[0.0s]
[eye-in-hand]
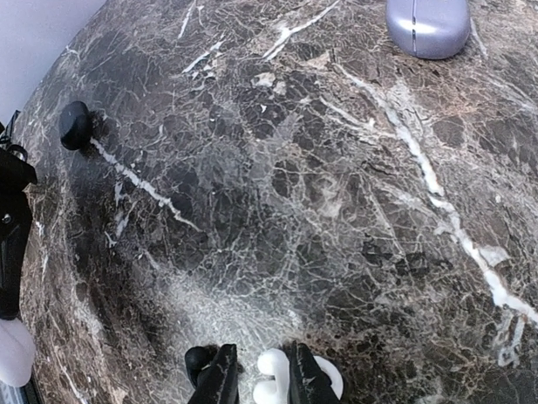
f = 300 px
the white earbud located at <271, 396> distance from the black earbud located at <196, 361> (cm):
4.0
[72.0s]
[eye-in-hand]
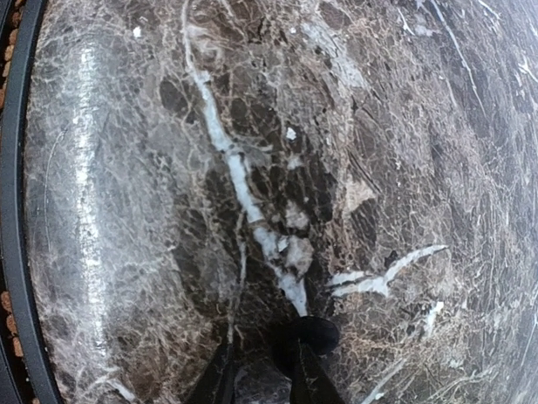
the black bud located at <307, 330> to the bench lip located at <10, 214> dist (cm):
11.4
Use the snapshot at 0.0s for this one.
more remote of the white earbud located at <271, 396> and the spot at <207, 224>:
spot at <207, 224>
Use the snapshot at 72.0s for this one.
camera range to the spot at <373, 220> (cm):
11.9
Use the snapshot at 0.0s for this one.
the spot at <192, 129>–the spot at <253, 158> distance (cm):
5.4
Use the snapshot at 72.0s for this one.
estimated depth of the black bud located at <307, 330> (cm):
10.2
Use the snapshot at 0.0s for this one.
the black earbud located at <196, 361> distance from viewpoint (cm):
12.5
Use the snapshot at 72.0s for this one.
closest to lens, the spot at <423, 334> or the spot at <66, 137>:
spot at <66, 137>
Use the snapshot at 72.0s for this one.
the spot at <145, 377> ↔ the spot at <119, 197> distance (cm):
6.4
